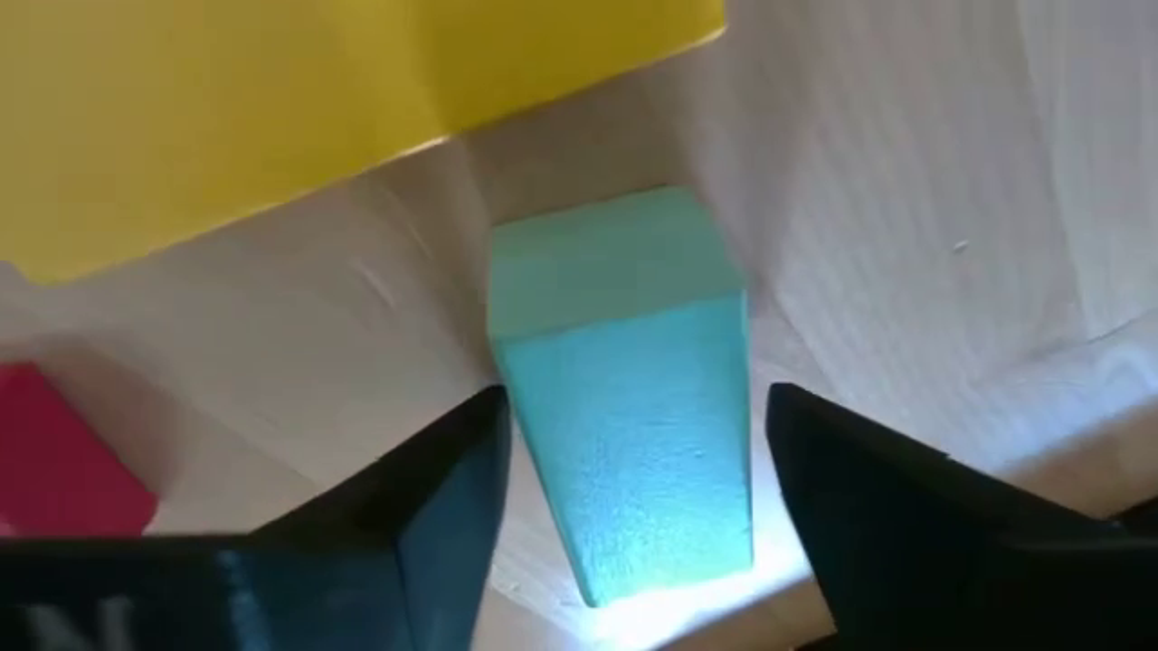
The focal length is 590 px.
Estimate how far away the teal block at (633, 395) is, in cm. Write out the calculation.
True size ≈ 3.3 cm
Endpoints: (520, 422), (745, 369)
Apparent size = √((745 − 520)² + (422 − 369)²) = 231 px
Distance from the camera = focal length × true size / apparent size = 590 × 3.3 / 231 = 8.4 cm
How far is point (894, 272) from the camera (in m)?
0.10
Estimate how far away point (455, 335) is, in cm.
10.0
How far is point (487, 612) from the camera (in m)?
0.15
